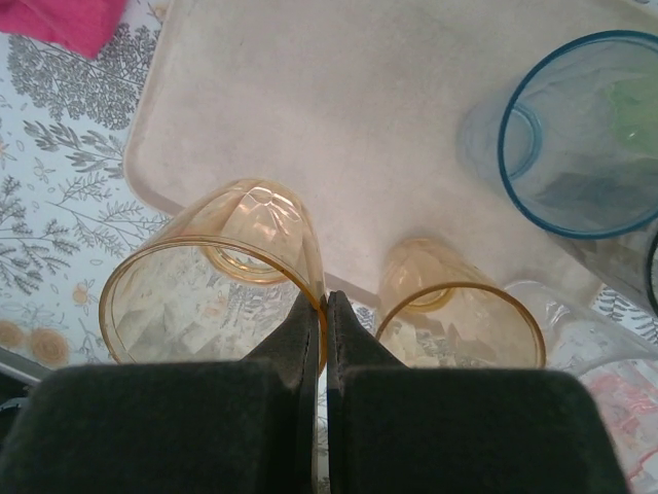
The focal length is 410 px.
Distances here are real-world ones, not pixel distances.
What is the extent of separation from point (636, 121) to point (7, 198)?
1.636ft

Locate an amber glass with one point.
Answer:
(211, 290)

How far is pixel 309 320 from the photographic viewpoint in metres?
0.11

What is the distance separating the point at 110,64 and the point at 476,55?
0.906ft

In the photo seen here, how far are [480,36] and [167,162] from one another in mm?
254

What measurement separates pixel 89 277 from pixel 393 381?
39.0 cm

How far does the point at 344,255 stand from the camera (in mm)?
330

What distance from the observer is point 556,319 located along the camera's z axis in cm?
32.5

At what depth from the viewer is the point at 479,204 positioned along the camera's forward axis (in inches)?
12.25

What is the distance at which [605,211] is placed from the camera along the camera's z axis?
17.8 cm

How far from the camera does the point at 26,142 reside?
1.088ft

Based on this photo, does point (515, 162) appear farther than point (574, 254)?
Yes

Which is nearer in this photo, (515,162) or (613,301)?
(515,162)

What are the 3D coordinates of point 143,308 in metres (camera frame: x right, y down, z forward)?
(-0.068, 0.023, 0.145)

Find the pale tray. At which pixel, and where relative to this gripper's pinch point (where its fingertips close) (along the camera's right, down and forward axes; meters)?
[338,112], offset (0.007, -0.119, 0.154)

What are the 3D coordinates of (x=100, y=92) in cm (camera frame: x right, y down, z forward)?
(-18.3, -12.1, 31.7)

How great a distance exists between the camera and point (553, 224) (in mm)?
176

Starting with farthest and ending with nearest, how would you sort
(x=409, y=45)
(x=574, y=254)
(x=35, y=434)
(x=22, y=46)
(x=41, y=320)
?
(x=41, y=320), (x=22, y=46), (x=409, y=45), (x=574, y=254), (x=35, y=434)

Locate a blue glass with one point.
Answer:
(586, 135)

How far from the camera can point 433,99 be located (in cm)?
29.6
